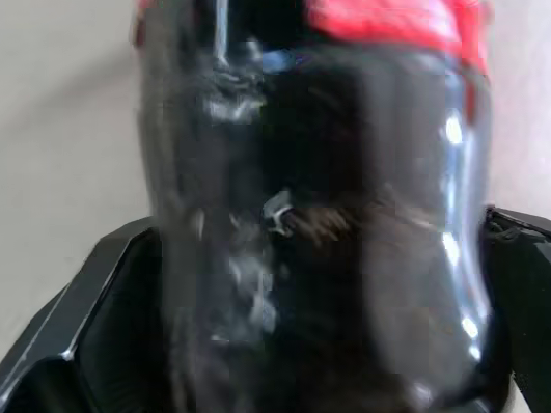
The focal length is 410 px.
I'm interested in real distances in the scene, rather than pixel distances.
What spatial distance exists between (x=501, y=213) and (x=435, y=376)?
0.113ft

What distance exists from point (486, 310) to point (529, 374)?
0.051ft

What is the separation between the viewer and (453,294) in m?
0.065

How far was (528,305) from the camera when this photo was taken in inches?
2.74

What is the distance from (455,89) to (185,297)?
56 mm

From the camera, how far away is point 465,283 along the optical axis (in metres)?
0.066

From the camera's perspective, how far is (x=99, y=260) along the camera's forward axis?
0.070 meters

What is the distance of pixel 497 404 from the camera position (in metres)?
0.069

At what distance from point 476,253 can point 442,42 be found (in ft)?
0.118

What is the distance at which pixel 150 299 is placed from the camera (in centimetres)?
7.5

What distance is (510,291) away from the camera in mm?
74

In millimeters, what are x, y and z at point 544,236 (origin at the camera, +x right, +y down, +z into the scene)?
(48, 5, 71)

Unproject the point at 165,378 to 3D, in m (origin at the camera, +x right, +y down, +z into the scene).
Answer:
(-0.018, 0.028, 0.069)

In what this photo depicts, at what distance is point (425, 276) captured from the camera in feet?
0.213

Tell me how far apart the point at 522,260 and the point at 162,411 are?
0.221 ft

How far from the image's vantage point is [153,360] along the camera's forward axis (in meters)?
0.072

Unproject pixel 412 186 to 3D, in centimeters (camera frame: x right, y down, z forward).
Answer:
(2.2, -0.3, 6.4)

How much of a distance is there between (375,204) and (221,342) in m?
0.032
